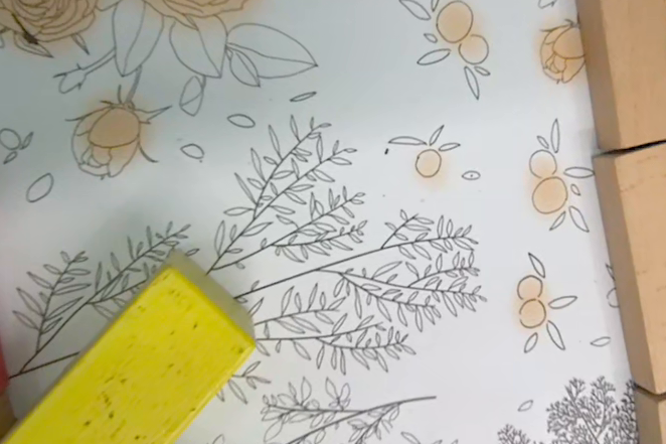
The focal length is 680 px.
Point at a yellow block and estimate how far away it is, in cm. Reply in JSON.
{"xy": [145, 379], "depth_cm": 16.2}
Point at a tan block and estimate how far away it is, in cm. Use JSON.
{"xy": [641, 177], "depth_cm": 21.7}
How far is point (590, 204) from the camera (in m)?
0.23
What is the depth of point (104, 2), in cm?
18.3
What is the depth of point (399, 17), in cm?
20.7
